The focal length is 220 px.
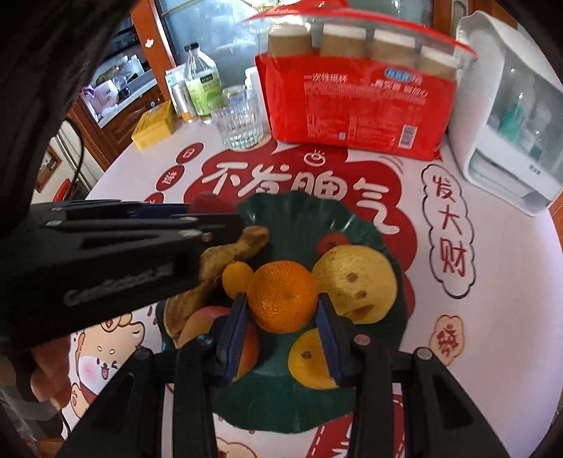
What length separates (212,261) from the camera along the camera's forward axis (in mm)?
194

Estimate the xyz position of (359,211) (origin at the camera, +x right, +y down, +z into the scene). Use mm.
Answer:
(93, -37, 245)

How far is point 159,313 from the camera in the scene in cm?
18.0

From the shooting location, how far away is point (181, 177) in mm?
324

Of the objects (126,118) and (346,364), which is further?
(126,118)

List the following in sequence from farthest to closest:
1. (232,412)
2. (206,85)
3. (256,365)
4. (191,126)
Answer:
1. (191,126)
2. (206,85)
3. (256,365)
4. (232,412)

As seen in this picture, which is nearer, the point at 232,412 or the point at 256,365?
the point at 232,412

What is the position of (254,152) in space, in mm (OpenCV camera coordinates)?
(-45, -147, 327)

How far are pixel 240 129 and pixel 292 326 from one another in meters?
0.316

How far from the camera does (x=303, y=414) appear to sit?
13.3cm

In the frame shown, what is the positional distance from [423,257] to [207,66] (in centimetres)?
50.1

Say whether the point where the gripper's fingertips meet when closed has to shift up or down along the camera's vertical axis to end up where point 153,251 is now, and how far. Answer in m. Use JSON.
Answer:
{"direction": "up", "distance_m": 0.034}

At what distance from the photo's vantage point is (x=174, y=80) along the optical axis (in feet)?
1.244

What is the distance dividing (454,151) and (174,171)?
1.656ft

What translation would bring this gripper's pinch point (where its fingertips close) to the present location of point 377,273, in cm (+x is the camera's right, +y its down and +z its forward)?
(6.3, -1.5, 0.6)

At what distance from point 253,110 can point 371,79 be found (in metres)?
0.188

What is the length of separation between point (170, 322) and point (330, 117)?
310mm

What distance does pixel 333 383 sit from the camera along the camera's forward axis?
0.121 metres

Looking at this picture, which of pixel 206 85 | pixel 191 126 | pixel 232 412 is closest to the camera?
pixel 232 412

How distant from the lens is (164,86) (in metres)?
0.417

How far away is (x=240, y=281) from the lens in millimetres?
182

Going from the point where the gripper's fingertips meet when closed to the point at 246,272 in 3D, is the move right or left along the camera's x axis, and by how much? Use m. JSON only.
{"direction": "left", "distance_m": 0.033}

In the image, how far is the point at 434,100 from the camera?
7.16 inches

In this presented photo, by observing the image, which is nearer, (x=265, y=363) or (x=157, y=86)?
(x=265, y=363)

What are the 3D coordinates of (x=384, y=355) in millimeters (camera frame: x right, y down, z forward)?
(37, 41, 64)

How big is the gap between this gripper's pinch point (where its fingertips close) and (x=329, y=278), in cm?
3.5

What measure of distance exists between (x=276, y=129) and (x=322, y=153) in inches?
3.26
